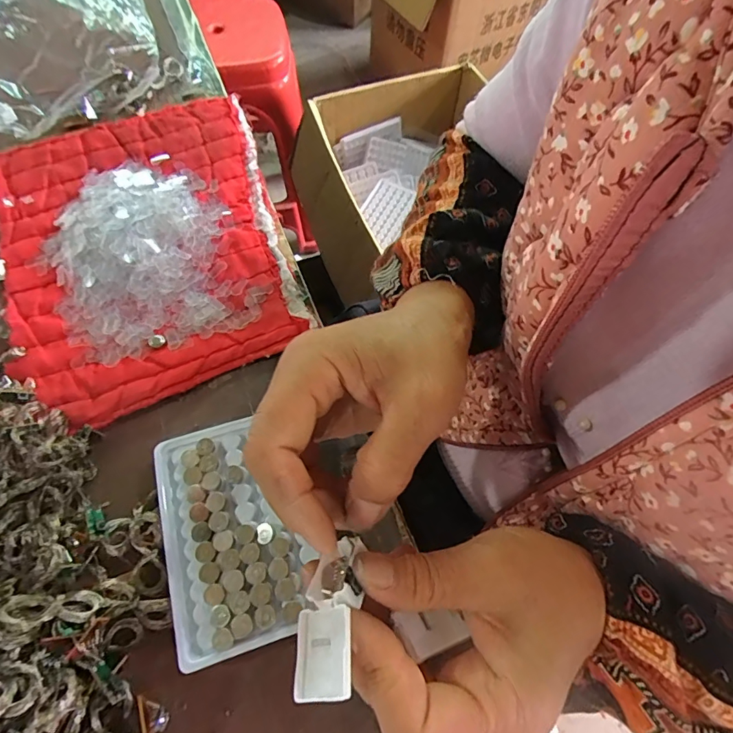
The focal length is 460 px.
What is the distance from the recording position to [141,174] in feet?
1.357

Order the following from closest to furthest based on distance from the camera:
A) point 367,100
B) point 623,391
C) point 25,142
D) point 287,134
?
point 623,391
point 25,142
point 367,100
point 287,134

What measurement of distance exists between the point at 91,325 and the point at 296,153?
1.953 ft

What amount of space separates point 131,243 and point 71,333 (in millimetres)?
84

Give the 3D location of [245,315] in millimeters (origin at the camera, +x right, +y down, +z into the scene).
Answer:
(-93, -39, 356)

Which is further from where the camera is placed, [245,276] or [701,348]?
[245,276]

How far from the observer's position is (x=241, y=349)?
1.123ft

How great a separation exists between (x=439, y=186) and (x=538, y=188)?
11.8 centimetres

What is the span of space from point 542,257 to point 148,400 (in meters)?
0.269

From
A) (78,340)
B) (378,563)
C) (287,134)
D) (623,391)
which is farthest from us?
(287,134)

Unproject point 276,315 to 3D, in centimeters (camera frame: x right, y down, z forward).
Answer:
(-6.9, -3.9, 35.5)

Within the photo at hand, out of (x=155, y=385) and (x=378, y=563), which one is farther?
(x=155, y=385)

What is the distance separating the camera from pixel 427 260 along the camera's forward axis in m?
0.238

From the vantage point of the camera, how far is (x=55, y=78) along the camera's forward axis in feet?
1.563

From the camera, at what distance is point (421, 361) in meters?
0.183

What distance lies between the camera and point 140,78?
0.467 m

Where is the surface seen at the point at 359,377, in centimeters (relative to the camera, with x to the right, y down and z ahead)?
(-0.3, 0.5, 18.4)

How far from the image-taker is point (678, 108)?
0.433 feet

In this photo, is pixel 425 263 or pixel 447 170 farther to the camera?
pixel 447 170

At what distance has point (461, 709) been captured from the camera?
0.150 metres

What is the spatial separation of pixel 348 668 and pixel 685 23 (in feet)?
0.723

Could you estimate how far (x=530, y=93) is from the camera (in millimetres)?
257

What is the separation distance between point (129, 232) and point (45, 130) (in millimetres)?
181
